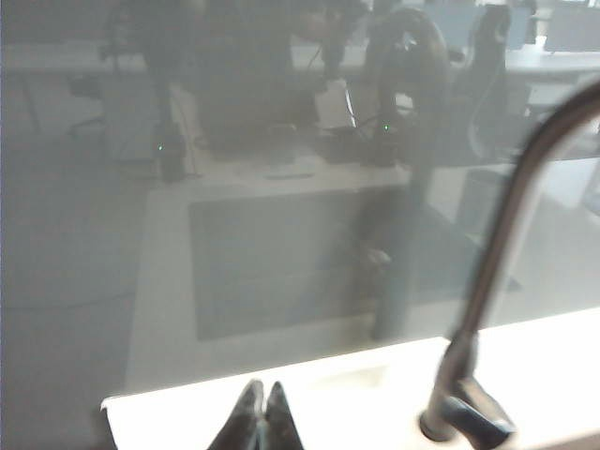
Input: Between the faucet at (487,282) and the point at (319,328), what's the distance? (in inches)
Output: 7.2 in.
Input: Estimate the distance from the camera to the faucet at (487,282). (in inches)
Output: 13.2 in.
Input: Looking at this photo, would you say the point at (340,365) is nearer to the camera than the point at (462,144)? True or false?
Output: False.
